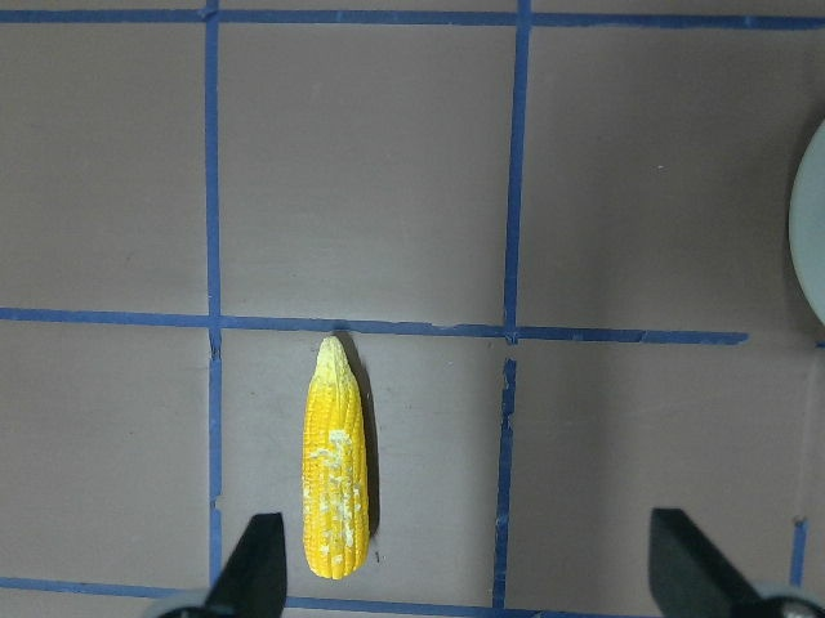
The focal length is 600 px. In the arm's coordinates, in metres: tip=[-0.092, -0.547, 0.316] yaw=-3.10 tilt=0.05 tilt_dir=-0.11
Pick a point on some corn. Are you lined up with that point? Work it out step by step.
Corn: at (333, 475)
Where the gripper would land: (452, 343)
Offset right in the picture ≈ -0.092 m
Offset up in the picture ≈ -0.098 m
Picture right, in the arm's axes = (cos(yaw), sin(yaw)) = (cos(-3.10), sin(-3.10)) = (-0.999, -0.042)
Picture up, in the arm's axes = (-sin(yaw), cos(yaw)) = (0.042, -0.999)
Move = offset right * picture right + offset up * picture up = -0.092 * (-0.999, -0.042) + (-0.098) * (0.042, -0.999) = (0.088, 0.102) m
New position = tip + move = (-0.092, -0.547) + (0.088, 0.102) = (-0.004, -0.445) m
Length of the move = sqrt(0.088^2 + 0.102^2) = 0.135 m
Lined up (within 0.02 m)? 0.135 >= 0.02, so no
